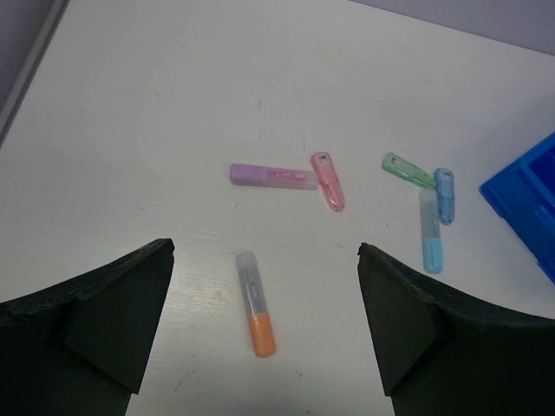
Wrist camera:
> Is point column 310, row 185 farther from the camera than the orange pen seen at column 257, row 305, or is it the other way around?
point column 310, row 185
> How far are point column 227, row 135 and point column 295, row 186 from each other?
11.6 cm
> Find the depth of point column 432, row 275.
45.3 cm
